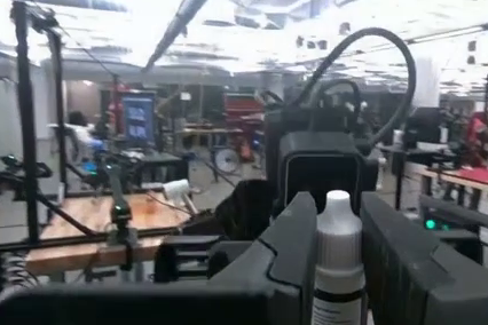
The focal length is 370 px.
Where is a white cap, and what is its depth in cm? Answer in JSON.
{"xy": [339, 224], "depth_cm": 9.3}
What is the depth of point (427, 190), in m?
4.160
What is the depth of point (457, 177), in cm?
345.3
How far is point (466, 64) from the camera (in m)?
4.863
